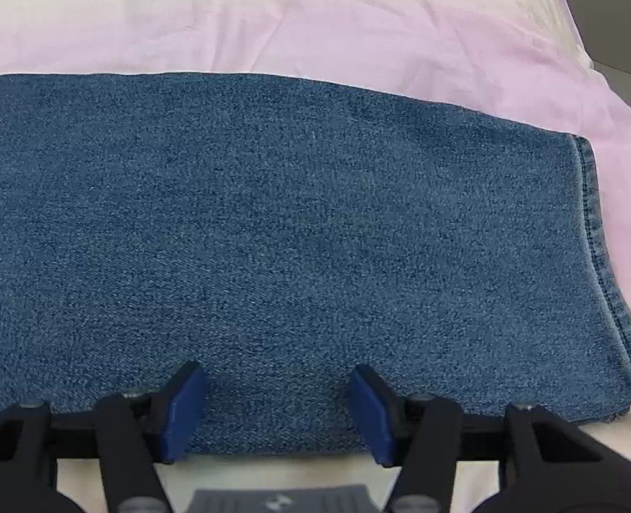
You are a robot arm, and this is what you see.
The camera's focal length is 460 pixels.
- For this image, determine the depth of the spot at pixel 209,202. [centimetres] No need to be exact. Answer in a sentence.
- The camera is 21 cm from the spot at pixel 209,202.
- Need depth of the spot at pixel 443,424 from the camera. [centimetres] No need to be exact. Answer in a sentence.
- It's about 9 cm away.
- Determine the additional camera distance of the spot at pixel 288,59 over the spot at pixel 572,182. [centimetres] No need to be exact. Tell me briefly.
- 5 cm, approximately.
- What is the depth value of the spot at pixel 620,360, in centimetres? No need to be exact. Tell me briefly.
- Roughly 19 cm.
